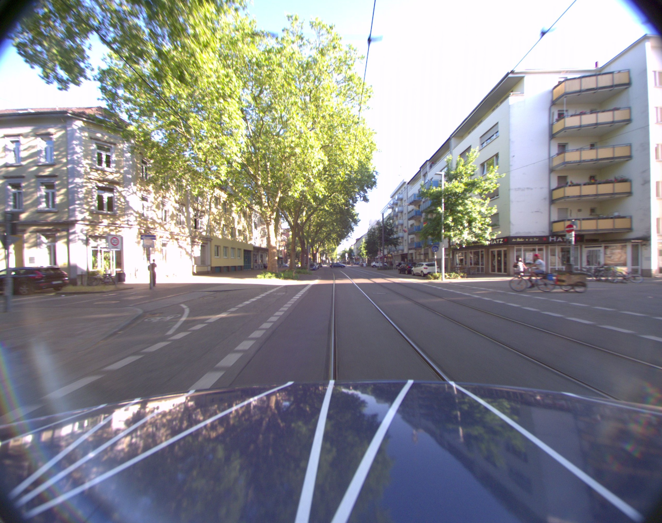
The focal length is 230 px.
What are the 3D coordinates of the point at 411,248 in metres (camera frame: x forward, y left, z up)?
(42.00, -14.25, 2.81)

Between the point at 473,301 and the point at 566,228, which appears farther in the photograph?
the point at 566,228

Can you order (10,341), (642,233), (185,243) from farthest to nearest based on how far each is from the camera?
(185,243)
(642,233)
(10,341)

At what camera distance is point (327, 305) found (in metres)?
8.89

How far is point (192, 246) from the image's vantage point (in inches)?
1100

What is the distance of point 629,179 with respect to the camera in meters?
17.6

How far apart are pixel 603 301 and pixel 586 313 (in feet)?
9.89

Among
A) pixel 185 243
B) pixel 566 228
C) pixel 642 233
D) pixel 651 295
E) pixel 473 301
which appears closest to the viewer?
pixel 473 301

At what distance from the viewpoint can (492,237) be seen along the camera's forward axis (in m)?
19.0

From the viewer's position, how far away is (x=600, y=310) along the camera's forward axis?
23.6ft

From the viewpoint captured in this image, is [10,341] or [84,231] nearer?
[10,341]

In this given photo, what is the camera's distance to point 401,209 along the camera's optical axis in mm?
49795

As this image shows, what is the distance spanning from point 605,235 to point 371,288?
69.8 feet

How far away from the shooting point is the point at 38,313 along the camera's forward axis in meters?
8.50

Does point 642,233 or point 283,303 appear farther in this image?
point 642,233

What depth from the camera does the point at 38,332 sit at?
19.8 ft

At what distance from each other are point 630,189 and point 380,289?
70.0 ft

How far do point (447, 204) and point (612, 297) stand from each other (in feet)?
40.9

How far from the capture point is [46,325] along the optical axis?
6836 mm

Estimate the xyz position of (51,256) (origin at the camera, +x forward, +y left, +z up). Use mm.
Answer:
(18045, 21777, 603)

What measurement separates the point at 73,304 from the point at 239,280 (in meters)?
11.9

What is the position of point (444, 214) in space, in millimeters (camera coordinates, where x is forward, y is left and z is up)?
(19842, -9555, 4269)

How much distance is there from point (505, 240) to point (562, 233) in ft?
13.5
